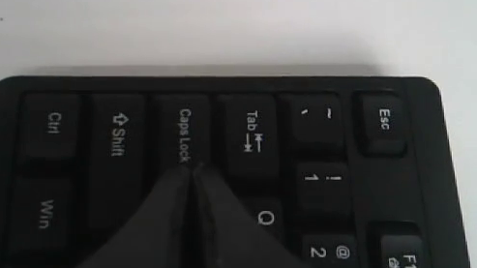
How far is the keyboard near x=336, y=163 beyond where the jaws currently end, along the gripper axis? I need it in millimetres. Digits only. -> 18
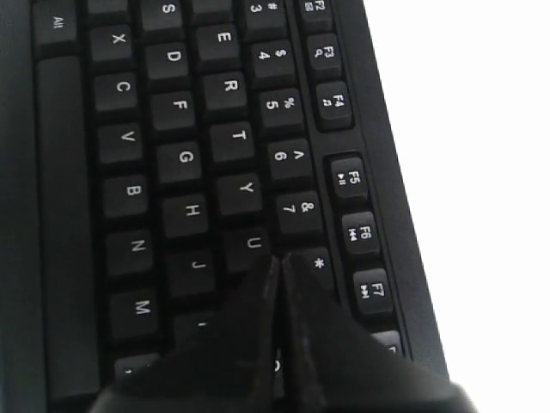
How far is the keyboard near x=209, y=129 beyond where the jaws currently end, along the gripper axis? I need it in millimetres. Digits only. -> 46
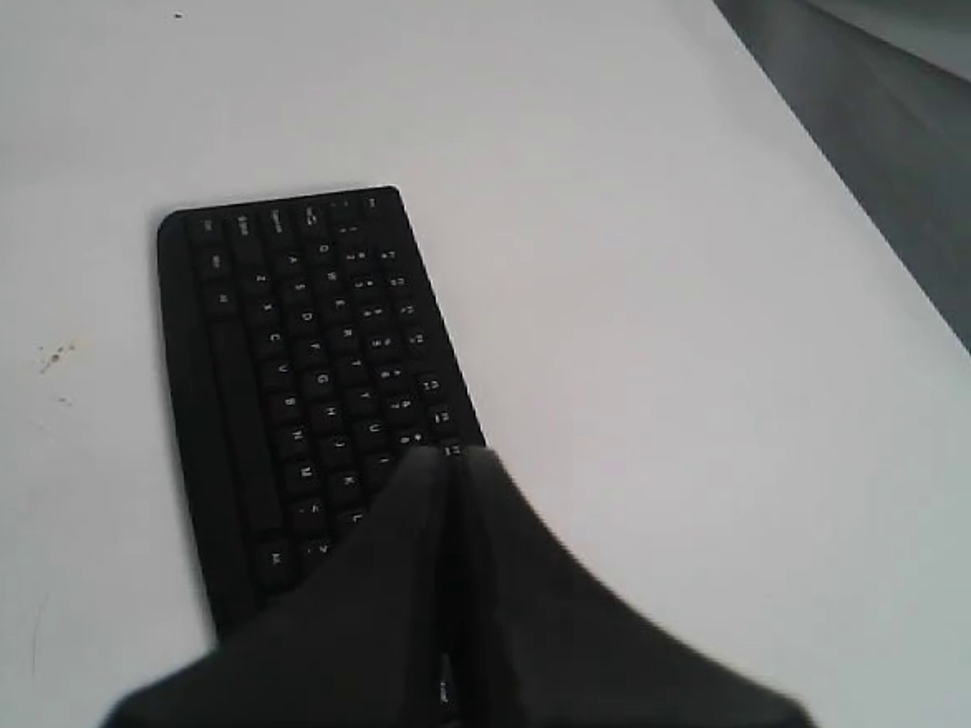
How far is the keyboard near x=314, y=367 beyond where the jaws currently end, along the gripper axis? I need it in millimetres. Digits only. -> 292
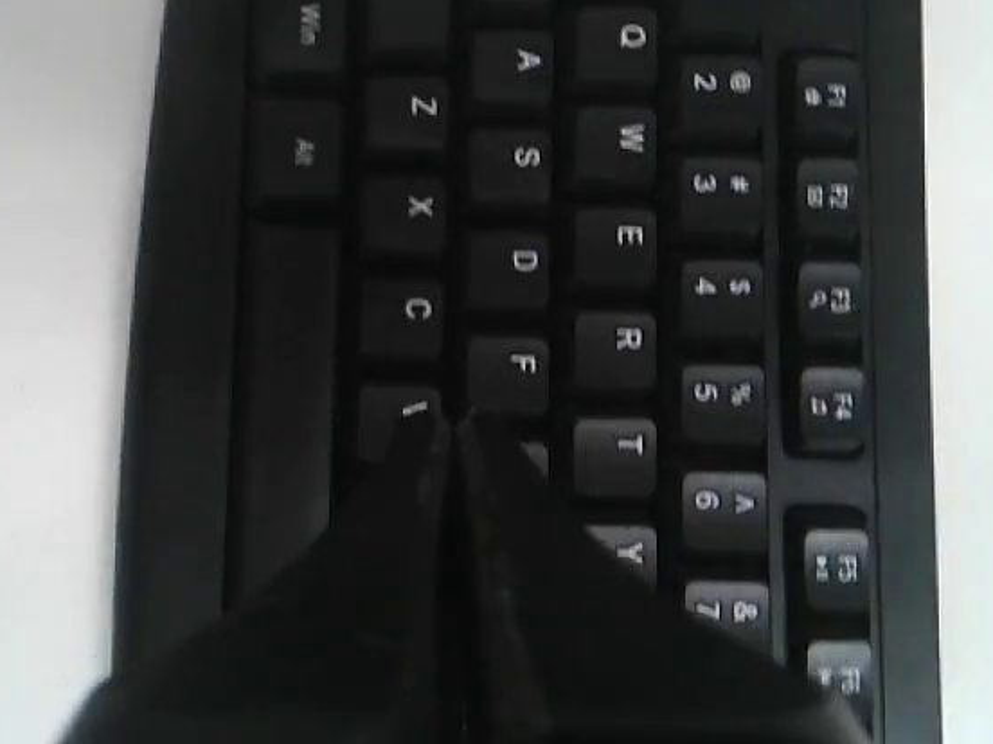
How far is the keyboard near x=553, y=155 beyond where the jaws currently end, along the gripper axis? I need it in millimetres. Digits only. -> 61
